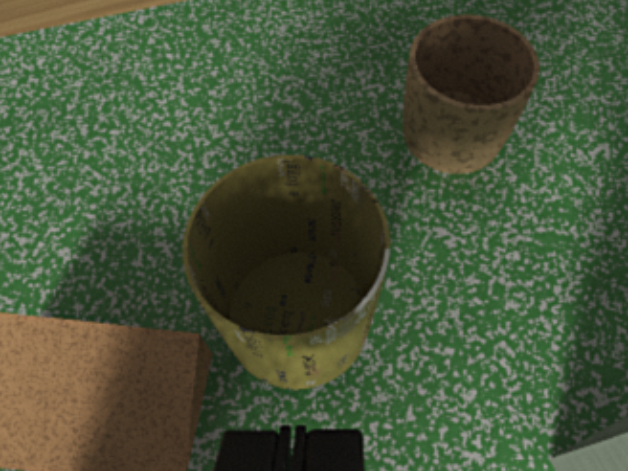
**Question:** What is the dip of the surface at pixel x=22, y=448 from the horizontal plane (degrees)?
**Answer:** 28°

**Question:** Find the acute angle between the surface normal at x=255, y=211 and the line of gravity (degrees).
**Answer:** 88°

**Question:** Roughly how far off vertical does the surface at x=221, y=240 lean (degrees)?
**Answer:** 2°

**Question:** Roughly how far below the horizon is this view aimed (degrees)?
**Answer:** 63°

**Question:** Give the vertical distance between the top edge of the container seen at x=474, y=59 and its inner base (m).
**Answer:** 0.042 metres

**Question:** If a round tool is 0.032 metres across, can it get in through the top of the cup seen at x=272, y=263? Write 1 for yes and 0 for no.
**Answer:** 1

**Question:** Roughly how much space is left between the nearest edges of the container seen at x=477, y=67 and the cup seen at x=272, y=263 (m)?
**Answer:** 0.059 metres

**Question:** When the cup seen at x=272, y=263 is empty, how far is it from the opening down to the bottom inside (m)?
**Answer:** 0.064 metres

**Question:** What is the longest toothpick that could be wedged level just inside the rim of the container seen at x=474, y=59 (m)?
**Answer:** 0.047 metres

